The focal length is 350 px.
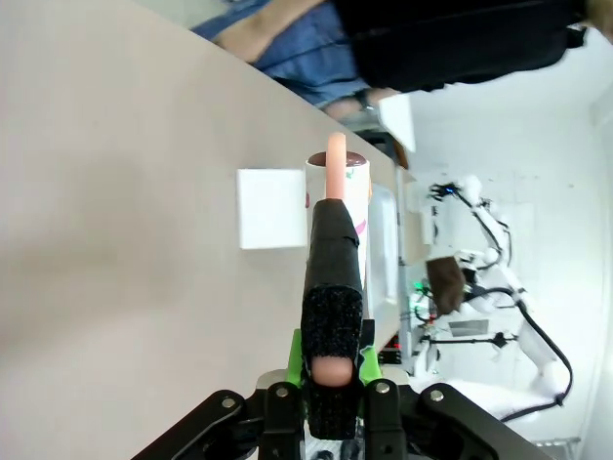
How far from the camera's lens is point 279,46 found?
2.154ft

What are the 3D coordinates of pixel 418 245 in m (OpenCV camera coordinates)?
(0.825, 0.114, 2.534)

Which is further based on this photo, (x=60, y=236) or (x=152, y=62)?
(x=152, y=62)

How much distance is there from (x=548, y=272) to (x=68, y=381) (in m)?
3.951

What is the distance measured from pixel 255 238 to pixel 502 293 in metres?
0.967

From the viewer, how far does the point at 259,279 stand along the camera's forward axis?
0.476m

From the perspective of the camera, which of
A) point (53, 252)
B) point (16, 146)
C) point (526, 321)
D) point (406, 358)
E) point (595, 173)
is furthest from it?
point (595, 173)

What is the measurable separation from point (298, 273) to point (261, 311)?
0.379 feet

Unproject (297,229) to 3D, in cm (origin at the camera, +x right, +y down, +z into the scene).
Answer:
(-1.2, -0.1, 45.8)

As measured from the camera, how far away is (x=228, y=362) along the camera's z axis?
16.01 inches

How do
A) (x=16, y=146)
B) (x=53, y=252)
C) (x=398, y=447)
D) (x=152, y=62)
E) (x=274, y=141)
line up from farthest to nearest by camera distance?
(x=274, y=141) → (x=152, y=62) → (x=53, y=252) → (x=16, y=146) → (x=398, y=447)

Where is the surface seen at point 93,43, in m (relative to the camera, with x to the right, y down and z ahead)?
(-0.194, -0.171, 0.251)

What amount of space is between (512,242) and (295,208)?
357.5 cm

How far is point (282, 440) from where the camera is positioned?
0.079 metres

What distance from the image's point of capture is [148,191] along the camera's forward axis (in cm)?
31.9

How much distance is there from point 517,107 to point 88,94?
3.952 metres

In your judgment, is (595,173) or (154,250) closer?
(154,250)

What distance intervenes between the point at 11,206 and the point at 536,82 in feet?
11.701

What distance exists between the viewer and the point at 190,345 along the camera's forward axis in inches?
13.99

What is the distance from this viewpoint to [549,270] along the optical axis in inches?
121.12

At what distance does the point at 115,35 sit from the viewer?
0.894 feet

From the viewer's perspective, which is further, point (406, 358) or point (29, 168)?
point (406, 358)

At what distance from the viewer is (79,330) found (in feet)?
0.794
